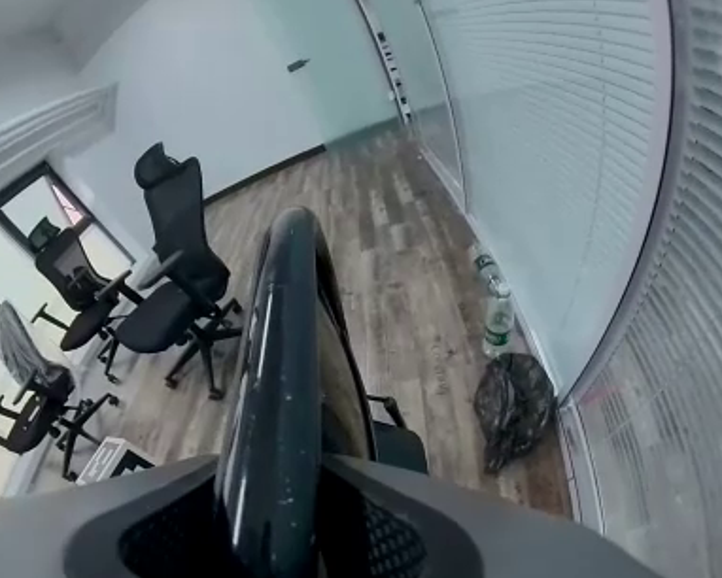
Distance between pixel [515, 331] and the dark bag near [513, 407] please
0.355 meters
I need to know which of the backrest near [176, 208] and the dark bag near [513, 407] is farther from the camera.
The backrest
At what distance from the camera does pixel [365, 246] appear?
1.725 meters
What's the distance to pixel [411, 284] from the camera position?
1.424 meters
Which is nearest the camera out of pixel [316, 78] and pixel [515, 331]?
Pixel [515, 331]
